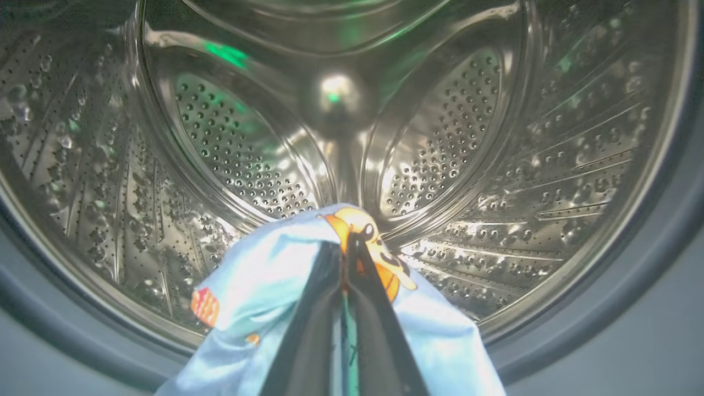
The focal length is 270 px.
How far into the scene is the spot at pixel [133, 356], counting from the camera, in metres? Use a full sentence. The depth of the spot at pixel [133, 356] is 0.149 metres.
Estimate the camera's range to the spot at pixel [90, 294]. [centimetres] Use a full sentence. Seen from the camera, the spot at pixel [90, 294] lies at a depth of 14.7 centimetres.
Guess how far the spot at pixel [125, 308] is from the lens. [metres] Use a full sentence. The distance between the lens and the spot at pixel [125, 308] is 0.161 metres.
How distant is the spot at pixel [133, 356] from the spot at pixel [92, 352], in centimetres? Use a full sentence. The direct distance between the spot at pixel [92, 352] and the spot at pixel [133, 356] works out to 2.1 centimetres.
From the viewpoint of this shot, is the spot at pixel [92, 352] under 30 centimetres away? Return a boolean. true
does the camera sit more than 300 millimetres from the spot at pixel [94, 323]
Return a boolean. false
